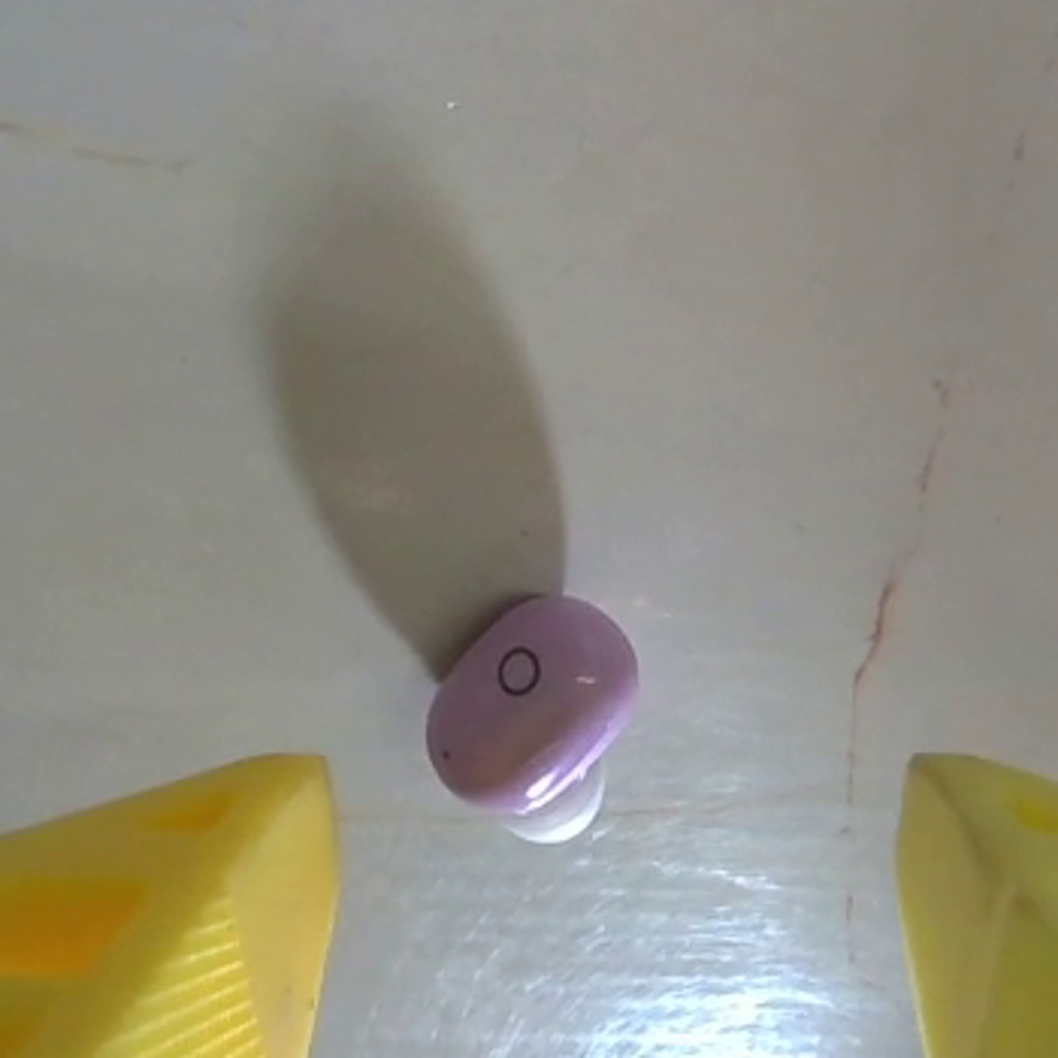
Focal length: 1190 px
estimated width of the light purple earbud: 1.5 centimeters
